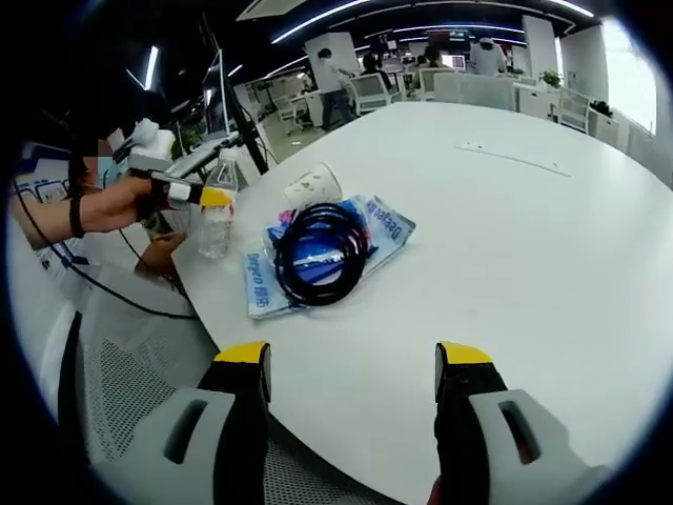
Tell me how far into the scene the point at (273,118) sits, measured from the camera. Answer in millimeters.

4346 mm

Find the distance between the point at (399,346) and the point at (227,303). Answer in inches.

8.8 in

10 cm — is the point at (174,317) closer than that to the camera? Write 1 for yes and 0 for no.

0

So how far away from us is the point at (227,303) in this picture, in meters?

0.265 m

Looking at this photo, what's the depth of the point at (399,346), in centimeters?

17.9 cm

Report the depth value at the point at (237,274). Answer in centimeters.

30.3 cm

